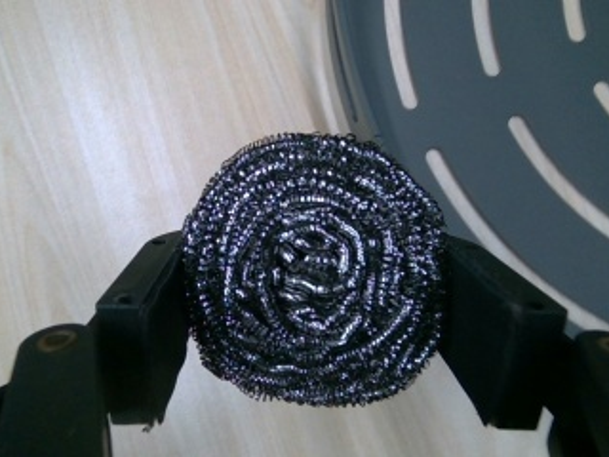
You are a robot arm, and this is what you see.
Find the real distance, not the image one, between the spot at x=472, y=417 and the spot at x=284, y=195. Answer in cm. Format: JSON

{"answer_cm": 18.0}

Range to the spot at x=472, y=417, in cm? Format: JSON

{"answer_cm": 20.0}

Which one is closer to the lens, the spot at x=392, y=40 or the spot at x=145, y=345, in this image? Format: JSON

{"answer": "spot at x=145, y=345"}

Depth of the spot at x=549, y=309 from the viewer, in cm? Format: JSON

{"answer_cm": 6.5}

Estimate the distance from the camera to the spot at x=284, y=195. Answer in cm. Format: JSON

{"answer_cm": 7.1}

